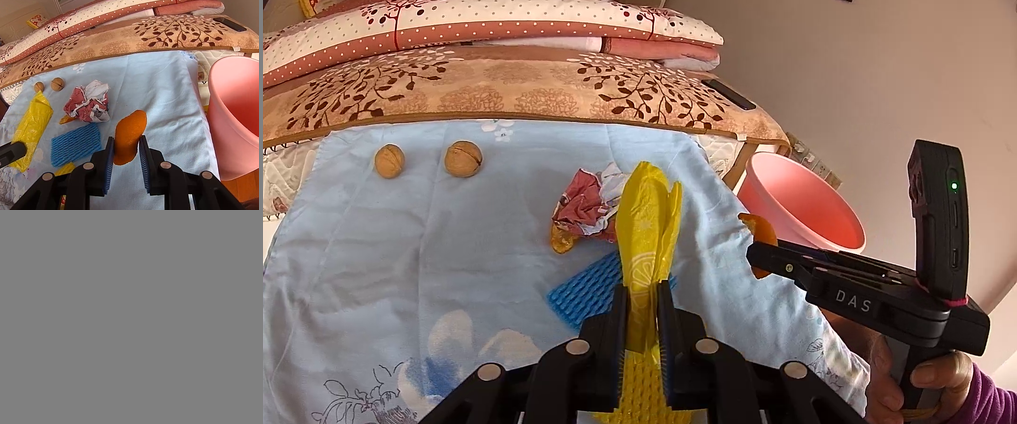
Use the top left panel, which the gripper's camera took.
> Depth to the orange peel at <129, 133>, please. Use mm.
115
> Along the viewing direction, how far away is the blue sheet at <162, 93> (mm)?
231
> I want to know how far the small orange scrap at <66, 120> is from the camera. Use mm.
221
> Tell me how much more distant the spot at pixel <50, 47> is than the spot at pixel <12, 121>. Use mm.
342
